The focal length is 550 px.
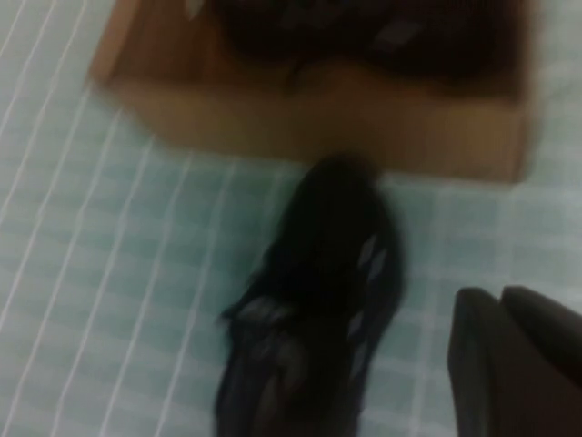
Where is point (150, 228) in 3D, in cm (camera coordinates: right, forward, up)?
(-13.5, 53.7, 0.1)

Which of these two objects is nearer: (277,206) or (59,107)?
(277,206)

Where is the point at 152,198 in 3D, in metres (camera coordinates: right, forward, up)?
(-0.136, 0.550, 0.031)

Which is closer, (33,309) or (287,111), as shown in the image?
(287,111)

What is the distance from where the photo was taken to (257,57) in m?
0.540

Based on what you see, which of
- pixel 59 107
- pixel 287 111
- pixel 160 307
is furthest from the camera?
pixel 59 107

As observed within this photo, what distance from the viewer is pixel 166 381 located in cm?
46.4

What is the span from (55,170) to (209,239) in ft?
0.707

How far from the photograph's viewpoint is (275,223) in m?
0.497

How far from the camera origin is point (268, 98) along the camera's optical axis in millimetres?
388

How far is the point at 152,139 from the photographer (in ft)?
1.897

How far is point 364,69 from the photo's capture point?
48.6 centimetres

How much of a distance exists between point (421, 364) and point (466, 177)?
0.151 metres

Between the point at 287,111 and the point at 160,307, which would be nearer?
the point at 287,111

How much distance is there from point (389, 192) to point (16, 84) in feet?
1.587

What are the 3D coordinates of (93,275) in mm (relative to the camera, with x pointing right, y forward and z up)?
(-190, 537, -44)

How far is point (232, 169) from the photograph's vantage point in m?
0.533

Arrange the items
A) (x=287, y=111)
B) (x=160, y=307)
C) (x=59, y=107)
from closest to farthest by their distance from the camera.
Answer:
1. (x=287, y=111)
2. (x=160, y=307)
3. (x=59, y=107)

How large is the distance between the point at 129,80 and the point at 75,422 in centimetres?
29.4

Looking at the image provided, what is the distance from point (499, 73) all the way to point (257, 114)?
0.204 meters

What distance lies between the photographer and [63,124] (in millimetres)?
626

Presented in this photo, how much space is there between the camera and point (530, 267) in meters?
0.420

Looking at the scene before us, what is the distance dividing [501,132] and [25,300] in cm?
46.0
